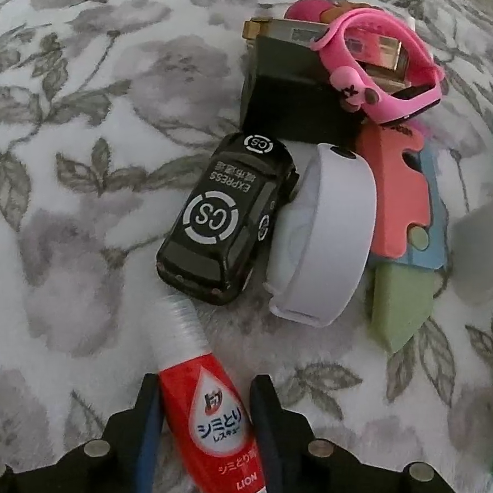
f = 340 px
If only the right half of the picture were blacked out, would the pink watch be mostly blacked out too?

yes

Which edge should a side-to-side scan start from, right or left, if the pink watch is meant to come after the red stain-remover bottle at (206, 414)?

left

